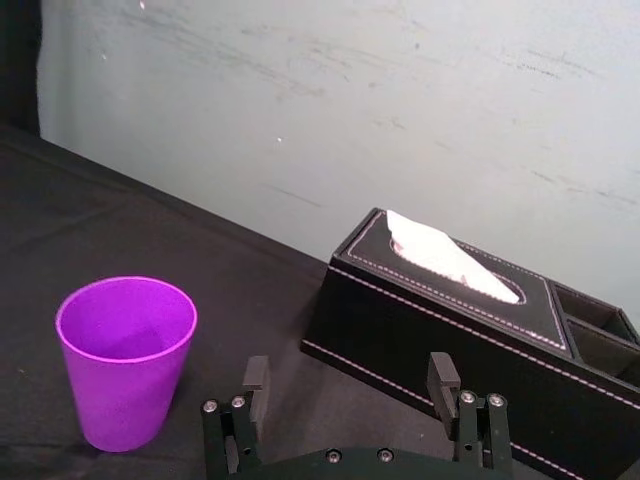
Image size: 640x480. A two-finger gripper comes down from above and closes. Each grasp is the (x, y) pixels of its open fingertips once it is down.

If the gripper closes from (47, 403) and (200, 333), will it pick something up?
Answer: Yes

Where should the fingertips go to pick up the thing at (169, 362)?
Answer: [[33, 360], [210, 350]]

